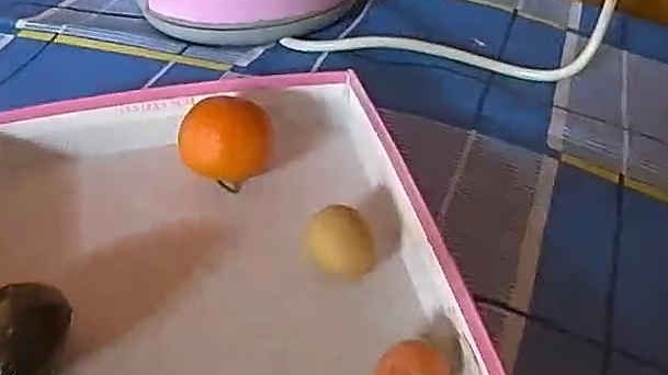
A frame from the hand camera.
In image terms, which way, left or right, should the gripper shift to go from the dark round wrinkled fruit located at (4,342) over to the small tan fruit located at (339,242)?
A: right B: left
A: right
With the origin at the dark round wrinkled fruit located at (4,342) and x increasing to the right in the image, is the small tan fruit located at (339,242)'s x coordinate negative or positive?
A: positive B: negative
A: positive
